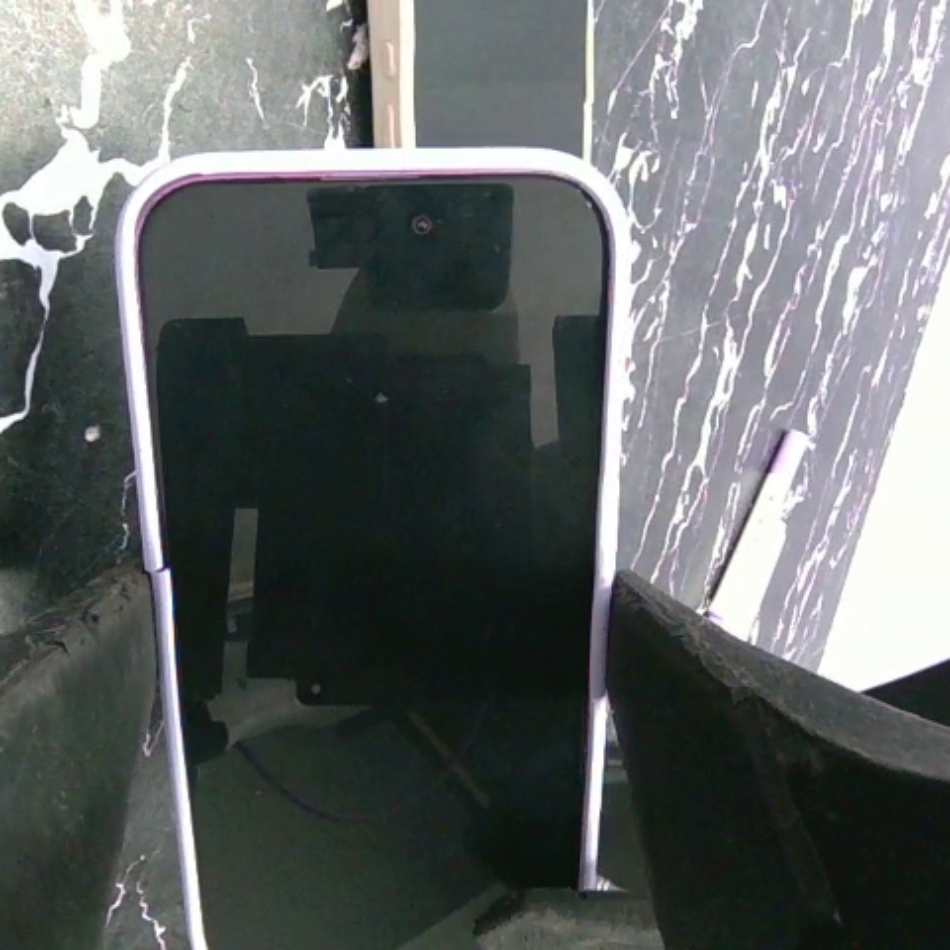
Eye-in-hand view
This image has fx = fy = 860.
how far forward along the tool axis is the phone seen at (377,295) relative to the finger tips about 0.020 metres
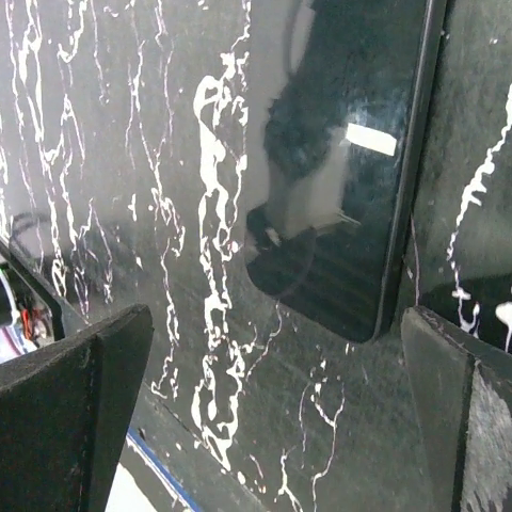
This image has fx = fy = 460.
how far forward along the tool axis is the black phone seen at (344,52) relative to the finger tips about 0.062 metres
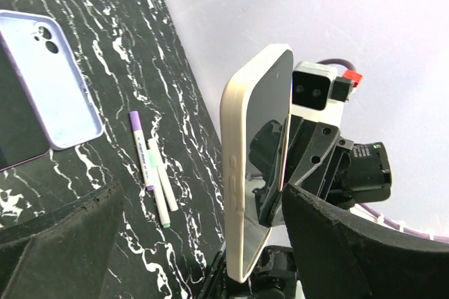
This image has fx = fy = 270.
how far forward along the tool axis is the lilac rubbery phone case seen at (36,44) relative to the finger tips about 0.208 metres
